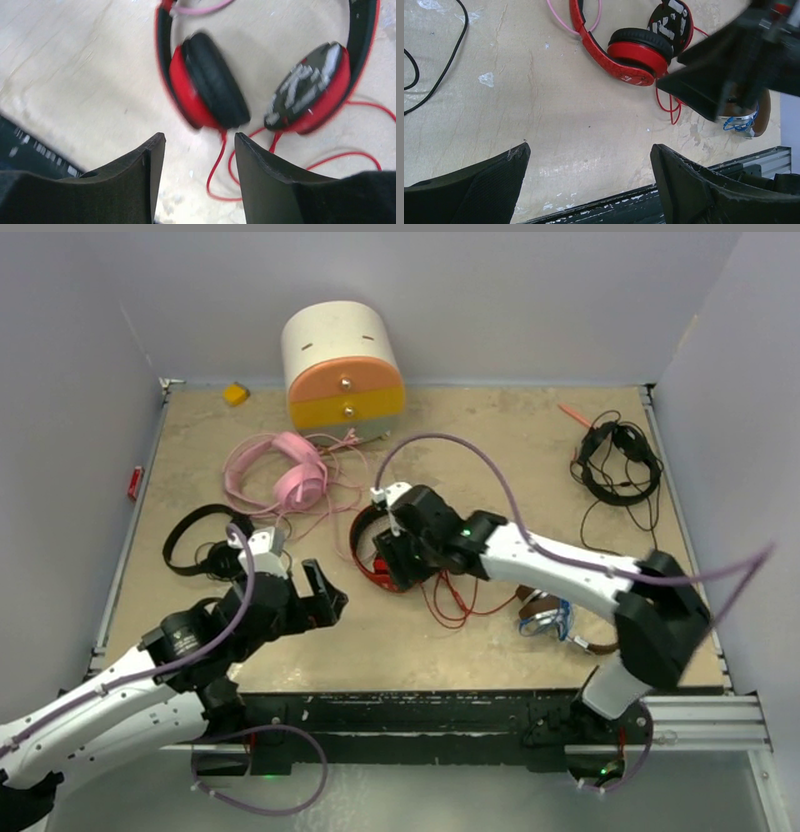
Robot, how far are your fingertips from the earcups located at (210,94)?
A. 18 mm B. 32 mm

B

